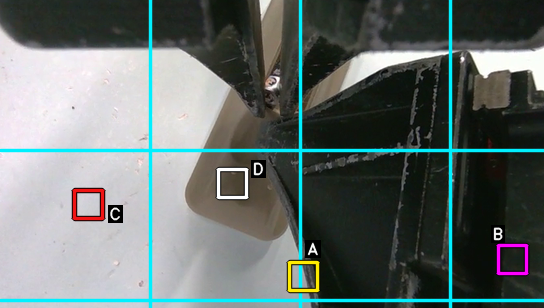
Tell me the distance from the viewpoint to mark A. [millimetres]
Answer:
173
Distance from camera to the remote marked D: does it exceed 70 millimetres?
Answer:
Yes
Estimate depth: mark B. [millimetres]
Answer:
64
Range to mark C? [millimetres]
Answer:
158
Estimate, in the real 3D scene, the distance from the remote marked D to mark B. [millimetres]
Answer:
110
